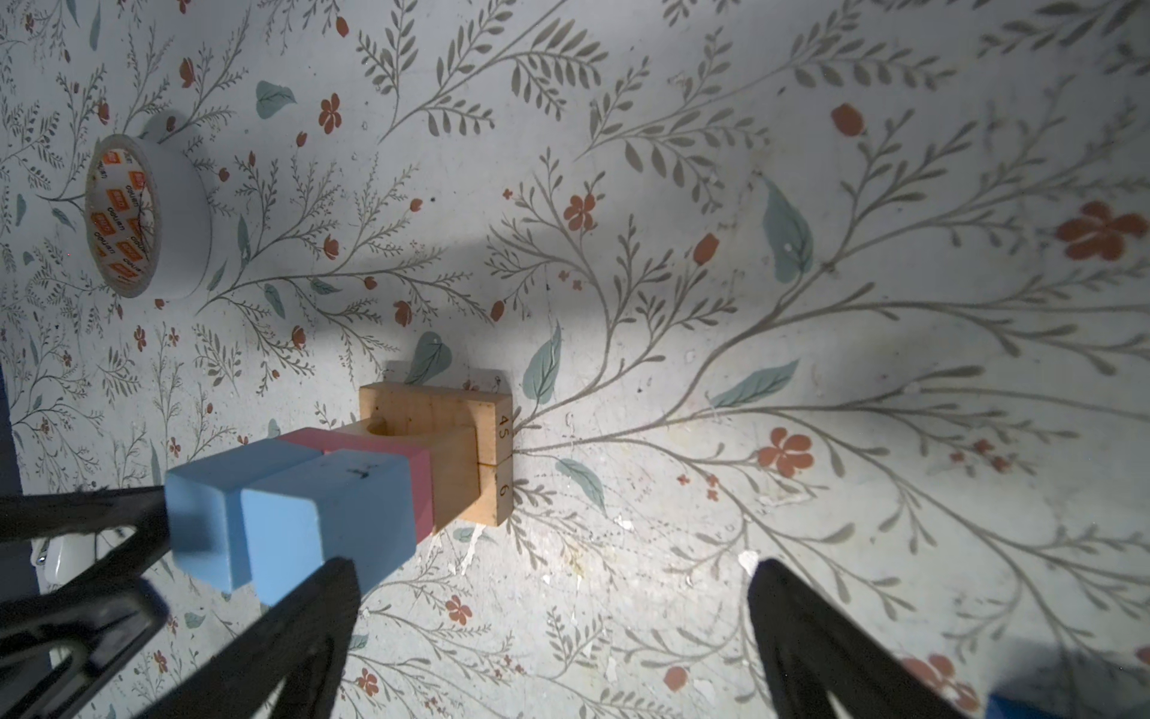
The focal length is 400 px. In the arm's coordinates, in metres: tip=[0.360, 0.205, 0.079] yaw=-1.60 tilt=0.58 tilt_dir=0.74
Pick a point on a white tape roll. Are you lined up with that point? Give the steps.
White tape roll: pixel (138, 241)
Spot straight below the gripper: (623, 478)
Error right in the picture ≈ -0.341 m
Error up in the picture ≈ 0.109 m
Picture right, in the arm's axes = (cos(yaw), sin(yaw)) = (cos(-1.60), sin(-1.60)) = (-0.029, -1.000)
Picture up, in the arm's axes = (-sin(yaw), cos(yaw)) = (1.000, -0.029)
Move = error right × picture right + error up × picture up = -0.341 × (-0.029, -1.000) + 0.109 × (1.000, -0.029) = (0.119, 0.338) m
Goal = tip + move = (0.360, 0.205) + (0.119, 0.338) = (0.479, 0.543) m
Length of the move = √(0.119² + 0.338²) = 0.358 m
Lined up (within 0.02 m)? 0.358 ≥ 0.02, so no
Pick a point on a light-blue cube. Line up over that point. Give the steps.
Light-blue cube: pixel (329, 507)
Spot straight below the gripper: (623, 478)
Error right in the picture ≈ -0.049 m
Error up in the picture ≈ 0.015 m (measured parallel to the ground, though from here the point appears below the landing spot)
Picture right, in the arm's axes = (cos(yaw), sin(yaw)) = (cos(-1.60), sin(-1.60)) = (-0.029, -1.000)
Picture up, in the arm's axes = (-sin(yaw), cos(yaw)) = (1.000, -0.029)
Move = error right × picture right + error up × picture up = -0.049 × (-0.029, -1.000) + 0.015 × (1.000, -0.029) = (0.016, 0.049) m
Goal = tip + move = (0.360, 0.205) + (0.016, 0.049) = (0.376, 0.254) m
Length of the move = √(0.016² + 0.049²) = 0.052 m
Lined up before moving (within 0.02 m)? 0.052 ≥ 0.02, so no
